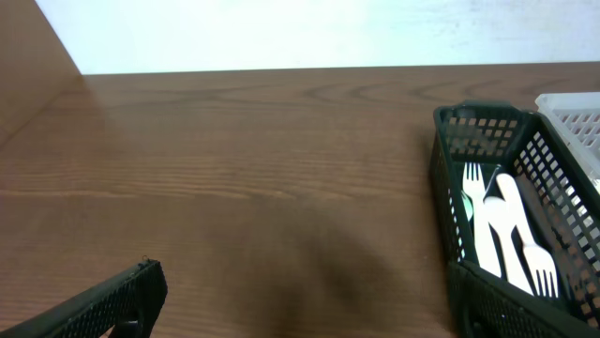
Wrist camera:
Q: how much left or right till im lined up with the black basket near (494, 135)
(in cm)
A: 25 to the right
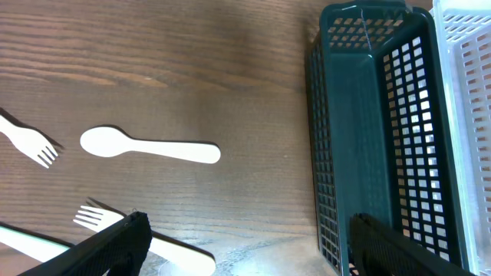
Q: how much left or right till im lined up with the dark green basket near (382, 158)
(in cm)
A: 18 to the right
